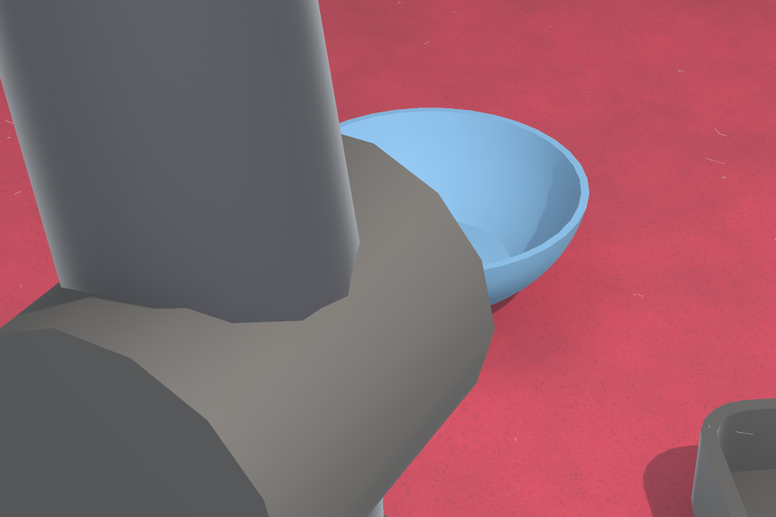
Input: Does the gap between the lens and the spot at x=90, y=49 exceed 20 cm?
[a] No [b] Yes
Output: b
Input: From the camera, how far is the spot at x=61, y=432?
[a] 32 cm [b] 11 cm [c] 18 cm
Output: a
Input: Estimate the distance between the camera and the spot at x=489, y=311.
[a] 12 cm [b] 7 cm [c] 21 cm [d] 37 cm
Output: d
Input: dist the spot at x=90, y=49 to the spot at x=489, y=311?
[a] 9 cm [b] 13 cm [c] 18 cm [d] 6 cm
Output: b
Input: Estimate the real-world distance between the spot at x=111, y=512 and the spot at x=382, y=220.
[a] 6 cm [b] 9 cm
Output: b
Input: Under 61 cm from the camera, the spot at x=381, y=404?
[a] No [b] Yes
Output: b
